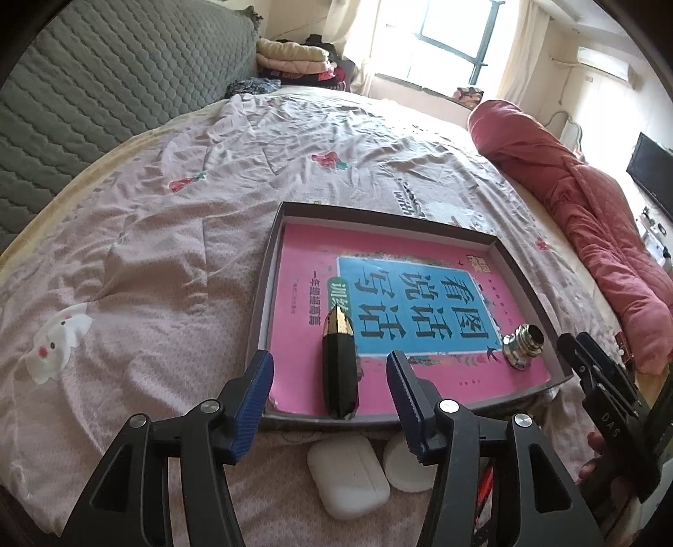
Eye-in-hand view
<question>closer one? the point at 341,270 / the point at 241,150</question>
<answer>point at 341,270</answer>
<question>Where along the depth axis is the point at 410,197, counting from the camera? [m] Round it. Leave out the unit.</question>
<answer>0.42</answer>
<question>What's farther from the viewpoint: the point at 419,176 or the point at 315,351?</question>
<answer>point at 419,176</answer>
<question>Using depth, how far is the point at 366,362 from the point at 241,150? [m] Round it. Leave out the unit.</question>
<answer>0.44</answer>
<question>Give me the direct distance from the point at 315,351 to the point at 410,197. [m] Round it. Leave out the unit.</question>
<answer>0.34</answer>
<question>What's the range from the camera to the point at 300,364? [m] Round it. Leave out the unit.</question>
<answer>0.18</answer>
